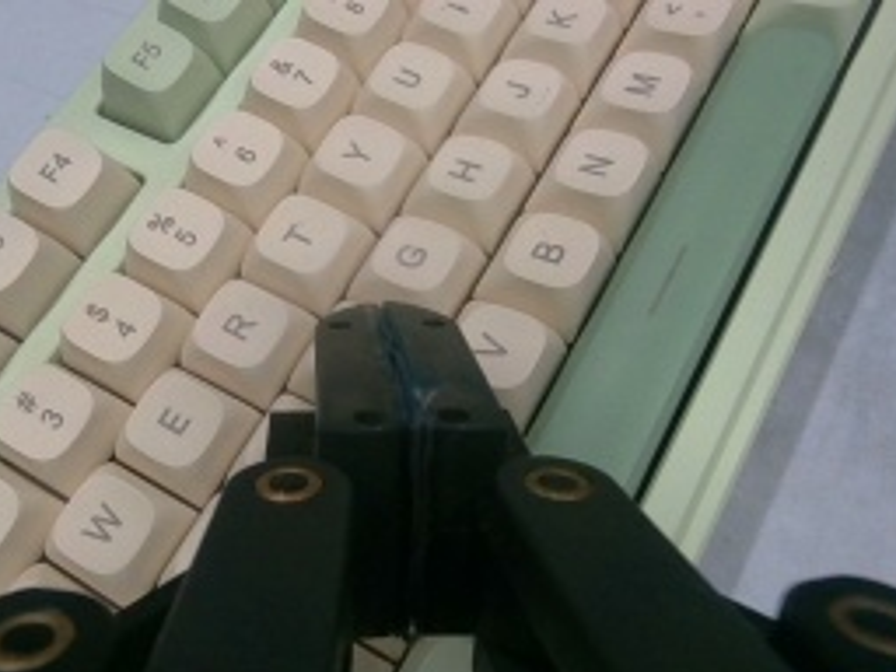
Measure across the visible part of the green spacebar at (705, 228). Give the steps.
Actual size ≈ 1.6 cm
Endpoints: (657, 204), (751, 251)
Apparent size = √((751 - 657)² + (251 - 204)²) = 105 px
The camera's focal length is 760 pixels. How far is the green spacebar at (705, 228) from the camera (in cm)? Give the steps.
Depth = focal length · actual size / apparent size = 760 · 1.6 / 105 = 11.6 cm
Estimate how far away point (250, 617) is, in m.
0.06
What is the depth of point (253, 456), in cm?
11.5
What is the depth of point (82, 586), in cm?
11.4
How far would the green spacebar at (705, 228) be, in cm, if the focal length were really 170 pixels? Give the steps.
Depth = focal length · actual size / apparent size = 170 · 1.6 / 105 = 2.6 cm
